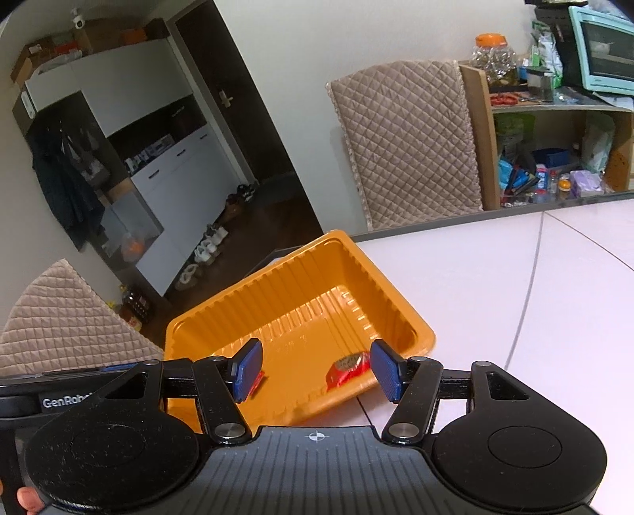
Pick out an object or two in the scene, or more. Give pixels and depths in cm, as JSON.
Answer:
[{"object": "counter", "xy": [495, 285], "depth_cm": 30.6}]

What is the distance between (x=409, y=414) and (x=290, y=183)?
9.430 ft

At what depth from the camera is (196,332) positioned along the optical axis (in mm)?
378

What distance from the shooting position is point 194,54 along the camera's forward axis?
7.134 feet

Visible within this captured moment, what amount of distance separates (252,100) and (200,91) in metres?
0.555

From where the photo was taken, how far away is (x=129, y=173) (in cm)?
179.0

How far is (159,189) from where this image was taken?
1.978 m

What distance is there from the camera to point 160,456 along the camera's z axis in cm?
4.4

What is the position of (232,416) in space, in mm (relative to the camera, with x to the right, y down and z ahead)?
(-20, 34, 63)

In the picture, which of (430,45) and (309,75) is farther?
(309,75)

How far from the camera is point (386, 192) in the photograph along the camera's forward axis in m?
0.990

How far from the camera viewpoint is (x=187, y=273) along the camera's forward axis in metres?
2.112

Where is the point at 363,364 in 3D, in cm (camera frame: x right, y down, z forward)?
(4.4, 8.4, 26.5)

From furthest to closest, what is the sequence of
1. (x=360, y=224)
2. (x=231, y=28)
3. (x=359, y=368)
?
(x=360, y=224), (x=231, y=28), (x=359, y=368)

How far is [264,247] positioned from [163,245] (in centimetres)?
78.1

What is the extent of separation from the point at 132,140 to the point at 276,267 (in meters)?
2.267

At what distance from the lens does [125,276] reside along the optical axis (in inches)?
72.87

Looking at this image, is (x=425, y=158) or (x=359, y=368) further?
(x=425, y=158)
